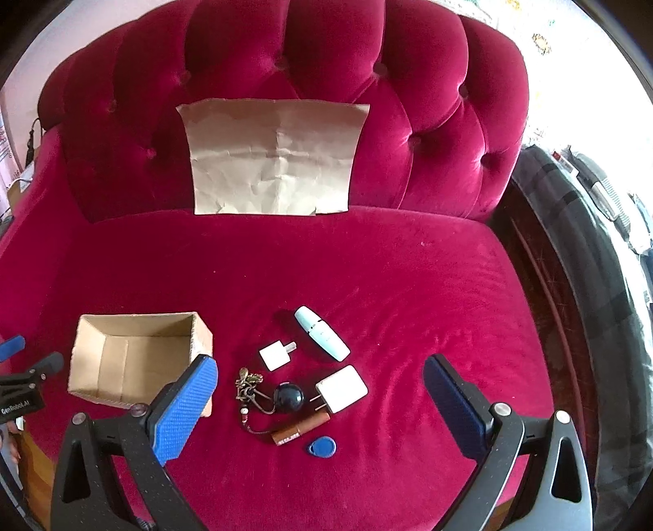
Input: A curtain is lowered over the photo from its top edge. Which of the blue key fob or the pale mint tube gets covered first?
A) the blue key fob
B) the pale mint tube
Output: B
Input: Is the strip of image to the left of the empty open cardboard box at (135, 362) wider than the strip to its right?
A) no
B) yes
Output: A
Input: Going from the top of the image toward the bottom, which do you get to later: the pale mint tube or the brown cylinder at (300, 427)?
A) the pale mint tube
B) the brown cylinder
Output: B
